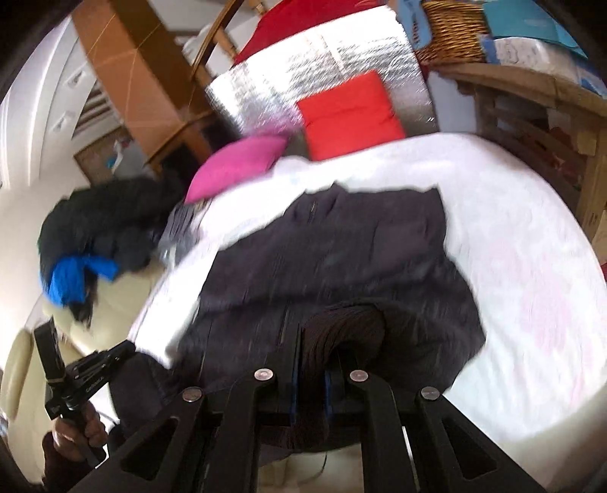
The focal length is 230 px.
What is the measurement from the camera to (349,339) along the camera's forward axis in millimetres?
105

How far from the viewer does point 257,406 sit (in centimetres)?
6.4

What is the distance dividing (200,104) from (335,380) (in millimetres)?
1370

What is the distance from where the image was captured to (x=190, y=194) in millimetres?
849

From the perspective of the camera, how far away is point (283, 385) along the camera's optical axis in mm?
77

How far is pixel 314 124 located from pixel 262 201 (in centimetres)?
44.0

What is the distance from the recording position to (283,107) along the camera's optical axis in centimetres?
94.9

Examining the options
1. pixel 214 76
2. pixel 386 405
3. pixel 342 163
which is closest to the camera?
pixel 386 405

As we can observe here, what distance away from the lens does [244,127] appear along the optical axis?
1.048m

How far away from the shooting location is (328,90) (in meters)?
0.818

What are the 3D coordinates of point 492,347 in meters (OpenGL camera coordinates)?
(0.211, -0.091, -0.190)

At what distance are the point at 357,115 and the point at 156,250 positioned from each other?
0.982m

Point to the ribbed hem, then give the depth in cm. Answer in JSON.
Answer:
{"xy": [342, 326], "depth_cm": 10.5}

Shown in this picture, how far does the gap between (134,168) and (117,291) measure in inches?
152.63

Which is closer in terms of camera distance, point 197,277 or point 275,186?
point 197,277

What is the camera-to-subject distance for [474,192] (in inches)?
14.36

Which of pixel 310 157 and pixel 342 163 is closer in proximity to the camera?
pixel 342 163

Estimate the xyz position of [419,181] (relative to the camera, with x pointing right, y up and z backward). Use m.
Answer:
(0.257, 0.194, -0.465)
